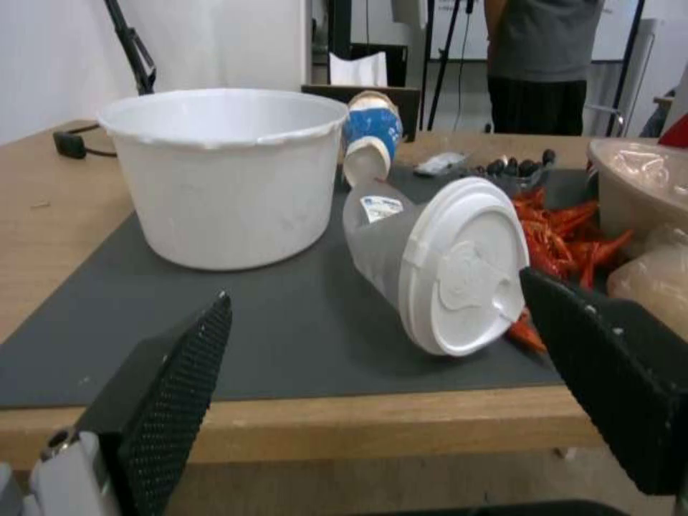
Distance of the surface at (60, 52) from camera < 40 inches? yes
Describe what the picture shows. A gripper's black jaws reach toward a wooden table with a dark mat, holding a white tub, a clear cup lying on its side, a blue and white paper cup, and some red crayfish-like items.
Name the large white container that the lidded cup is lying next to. The white tub
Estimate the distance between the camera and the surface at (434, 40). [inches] around 91 inches
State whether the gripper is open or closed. The gripper is open.
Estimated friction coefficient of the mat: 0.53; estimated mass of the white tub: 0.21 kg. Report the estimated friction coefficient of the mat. 0.53
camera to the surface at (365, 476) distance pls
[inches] around 41 inches
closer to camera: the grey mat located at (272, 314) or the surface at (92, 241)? the grey mat located at (272, 314)
